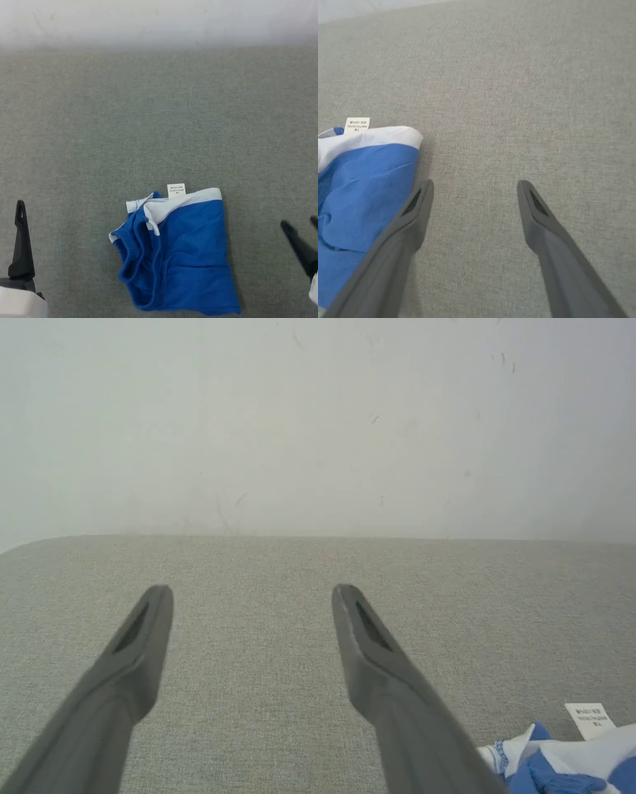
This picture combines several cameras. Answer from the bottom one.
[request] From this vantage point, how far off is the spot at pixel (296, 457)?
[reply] Around 0.621 m.
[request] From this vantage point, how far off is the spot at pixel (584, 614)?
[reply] Around 0.400 m.
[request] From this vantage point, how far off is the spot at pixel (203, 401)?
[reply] Around 0.561 m.
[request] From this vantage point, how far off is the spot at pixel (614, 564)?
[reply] Around 0.501 m.
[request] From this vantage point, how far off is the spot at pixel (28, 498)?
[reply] Around 0.618 m.
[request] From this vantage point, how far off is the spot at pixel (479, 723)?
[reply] Around 0.286 m.
